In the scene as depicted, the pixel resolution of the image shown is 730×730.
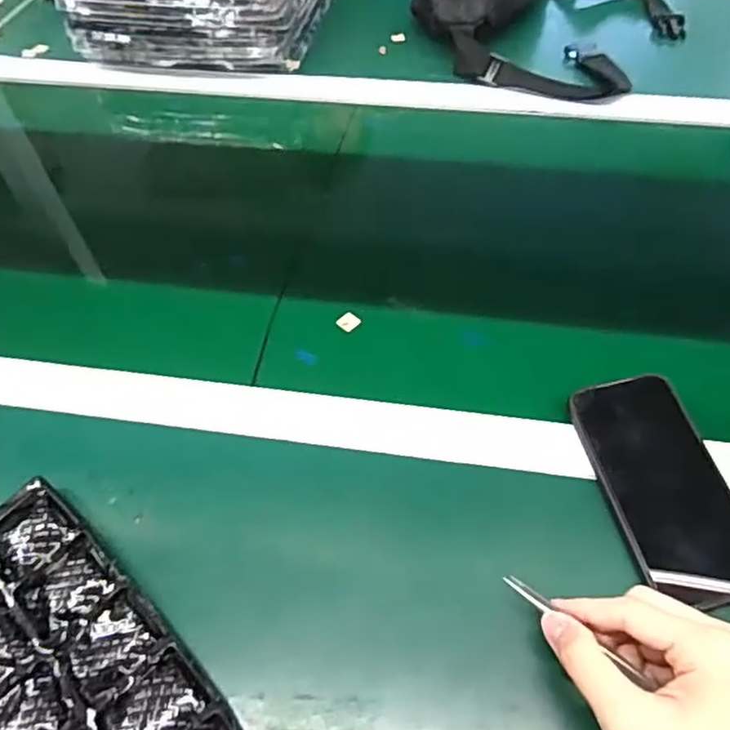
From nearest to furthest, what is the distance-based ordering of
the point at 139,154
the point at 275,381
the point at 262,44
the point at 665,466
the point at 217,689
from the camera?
the point at 217,689
the point at 665,466
the point at 275,381
the point at 262,44
the point at 139,154

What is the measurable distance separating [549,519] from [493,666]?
0.10m

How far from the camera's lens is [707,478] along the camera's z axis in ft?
1.37

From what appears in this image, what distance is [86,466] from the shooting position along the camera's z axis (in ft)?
1.62

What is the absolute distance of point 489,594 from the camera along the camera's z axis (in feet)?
1.31

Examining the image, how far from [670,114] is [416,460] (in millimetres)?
505

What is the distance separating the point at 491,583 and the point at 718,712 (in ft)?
0.46

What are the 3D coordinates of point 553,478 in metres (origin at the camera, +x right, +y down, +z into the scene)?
(0.131, 0.078, 0.438)

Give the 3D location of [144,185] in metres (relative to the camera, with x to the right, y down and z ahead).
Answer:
(-0.423, -0.350, 1.314)

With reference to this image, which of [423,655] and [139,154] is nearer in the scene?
[423,655]

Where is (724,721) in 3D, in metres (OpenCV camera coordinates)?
(0.167, 0.165, 0.291)

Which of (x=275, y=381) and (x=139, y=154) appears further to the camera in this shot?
(x=139, y=154)

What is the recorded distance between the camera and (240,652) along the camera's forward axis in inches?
15.49

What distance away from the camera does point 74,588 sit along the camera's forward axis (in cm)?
42.5

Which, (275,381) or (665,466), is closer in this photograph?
(665,466)

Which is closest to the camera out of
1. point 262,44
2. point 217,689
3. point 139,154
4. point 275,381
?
point 217,689

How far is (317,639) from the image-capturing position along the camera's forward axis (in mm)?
394

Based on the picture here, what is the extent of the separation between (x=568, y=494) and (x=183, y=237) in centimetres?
114.7

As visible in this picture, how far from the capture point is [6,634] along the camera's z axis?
412 millimetres

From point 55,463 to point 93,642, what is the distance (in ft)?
0.49

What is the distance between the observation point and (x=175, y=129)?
0.88 metres

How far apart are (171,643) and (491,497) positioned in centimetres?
21.5

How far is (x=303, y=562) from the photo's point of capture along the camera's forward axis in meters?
0.42
